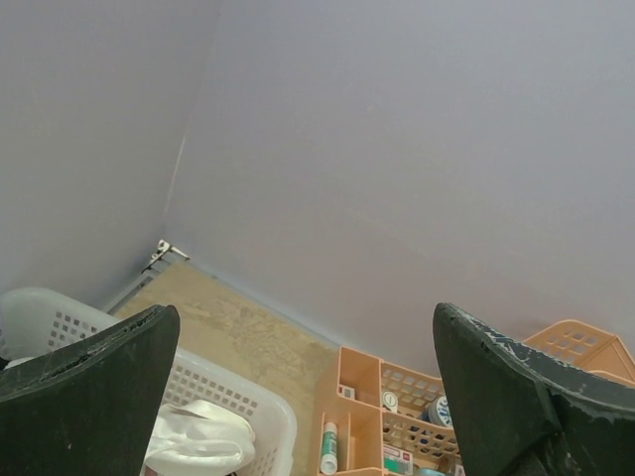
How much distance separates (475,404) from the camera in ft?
0.349

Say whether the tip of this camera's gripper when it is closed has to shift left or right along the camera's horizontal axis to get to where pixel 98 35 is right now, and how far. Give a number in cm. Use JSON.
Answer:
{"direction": "left", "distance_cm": 18.9}

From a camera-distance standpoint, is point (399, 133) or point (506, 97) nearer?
point (506, 97)

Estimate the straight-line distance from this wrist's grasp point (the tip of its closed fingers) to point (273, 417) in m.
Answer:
0.375

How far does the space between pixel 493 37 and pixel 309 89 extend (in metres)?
0.222

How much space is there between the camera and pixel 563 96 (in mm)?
463

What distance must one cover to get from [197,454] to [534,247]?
1.519ft

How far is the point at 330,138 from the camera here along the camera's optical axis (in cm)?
56.9

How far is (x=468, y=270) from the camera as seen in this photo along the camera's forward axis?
0.594 m

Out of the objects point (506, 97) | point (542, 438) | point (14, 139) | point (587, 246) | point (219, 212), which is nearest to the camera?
point (542, 438)

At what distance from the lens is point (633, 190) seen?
18.99 inches

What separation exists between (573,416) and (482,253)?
0.543 meters

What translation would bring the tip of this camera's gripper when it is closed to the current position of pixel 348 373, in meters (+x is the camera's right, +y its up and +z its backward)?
(0.051, -0.178, -0.489)

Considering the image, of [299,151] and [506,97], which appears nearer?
[506,97]

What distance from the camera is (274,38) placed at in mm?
531

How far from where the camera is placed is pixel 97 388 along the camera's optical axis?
96 millimetres

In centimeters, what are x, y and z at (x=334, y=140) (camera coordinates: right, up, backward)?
(2.3, 12.9, -56.8)

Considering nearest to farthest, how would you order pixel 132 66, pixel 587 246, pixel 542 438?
1. pixel 542 438
2. pixel 132 66
3. pixel 587 246

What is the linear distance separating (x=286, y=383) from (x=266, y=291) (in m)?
0.168

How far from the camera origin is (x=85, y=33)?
36.7 centimetres

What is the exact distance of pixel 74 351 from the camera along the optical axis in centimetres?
9.7

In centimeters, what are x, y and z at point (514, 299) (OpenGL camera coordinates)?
(27.7, -8.7, -59.4)

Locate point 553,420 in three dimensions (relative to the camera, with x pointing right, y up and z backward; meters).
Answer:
(0.040, -0.031, -0.071)

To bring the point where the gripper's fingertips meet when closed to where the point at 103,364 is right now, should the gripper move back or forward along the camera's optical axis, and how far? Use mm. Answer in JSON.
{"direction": "back", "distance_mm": 50}

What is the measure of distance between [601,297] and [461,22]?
15.43 inches

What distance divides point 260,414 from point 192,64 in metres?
0.437
